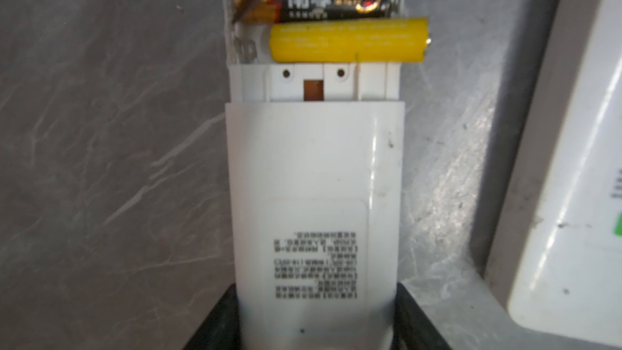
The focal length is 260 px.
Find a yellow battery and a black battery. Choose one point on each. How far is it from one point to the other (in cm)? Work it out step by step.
Yellow battery: pixel (348, 40), depth ≈ 6.9 cm
Black battery: pixel (332, 4), depth ≈ 7.1 cm
Difference in the image plane ≈ 1.1 cm
Depth difference = 7.1 − 6.9 = 0.2 cm
Distance = √(difference in the image plane² + depth difference²) = √(1.1² + 0.2²) = 1.1 cm
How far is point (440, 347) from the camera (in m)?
0.07
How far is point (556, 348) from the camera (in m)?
0.10
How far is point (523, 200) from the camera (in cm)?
7.7
